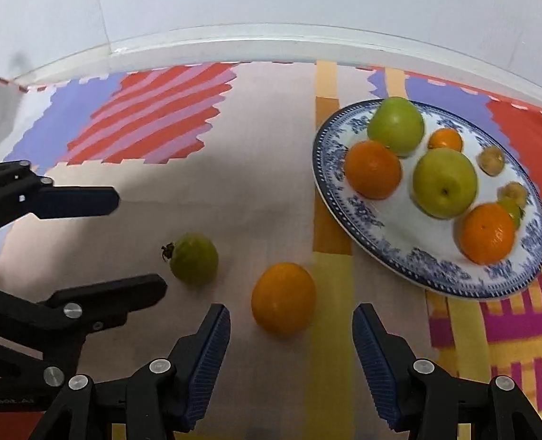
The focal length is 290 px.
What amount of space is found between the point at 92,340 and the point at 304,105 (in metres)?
0.275

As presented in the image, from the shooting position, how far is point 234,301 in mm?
160

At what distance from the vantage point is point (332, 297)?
0.521 ft

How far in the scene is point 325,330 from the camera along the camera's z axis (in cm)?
14.7

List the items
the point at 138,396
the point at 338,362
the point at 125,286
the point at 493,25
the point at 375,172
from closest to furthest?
the point at 138,396 < the point at 125,286 < the point at 338,362 < the point at 375,172 < the point at 493,25

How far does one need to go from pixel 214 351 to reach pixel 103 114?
0.332m

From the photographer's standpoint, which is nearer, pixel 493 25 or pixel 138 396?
pixel 138 396

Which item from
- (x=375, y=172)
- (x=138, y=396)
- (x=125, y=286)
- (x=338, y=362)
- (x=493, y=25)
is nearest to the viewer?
(x=138, y=396)

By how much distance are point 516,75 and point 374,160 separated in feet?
1.151

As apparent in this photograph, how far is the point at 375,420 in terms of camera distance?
114mm

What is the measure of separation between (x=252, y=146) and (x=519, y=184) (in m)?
0.237

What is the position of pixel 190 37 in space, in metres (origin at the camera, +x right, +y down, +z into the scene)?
(-0.113, -0.249, 0.334)

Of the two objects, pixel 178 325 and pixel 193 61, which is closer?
pixel 178 325

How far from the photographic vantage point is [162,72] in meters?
0.348

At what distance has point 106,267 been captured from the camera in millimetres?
176

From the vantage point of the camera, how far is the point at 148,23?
1.044 feet

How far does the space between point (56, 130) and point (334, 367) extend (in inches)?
16.00

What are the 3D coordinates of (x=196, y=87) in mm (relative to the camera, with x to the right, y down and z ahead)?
(-91, -159, 318)

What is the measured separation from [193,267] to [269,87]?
23.6 centimetres

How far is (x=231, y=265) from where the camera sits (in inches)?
6.87

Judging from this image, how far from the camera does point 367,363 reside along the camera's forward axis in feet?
0.300

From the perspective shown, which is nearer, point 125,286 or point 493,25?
point 125,286

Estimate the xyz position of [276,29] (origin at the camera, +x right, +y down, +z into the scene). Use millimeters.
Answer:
(3, -243, 316)
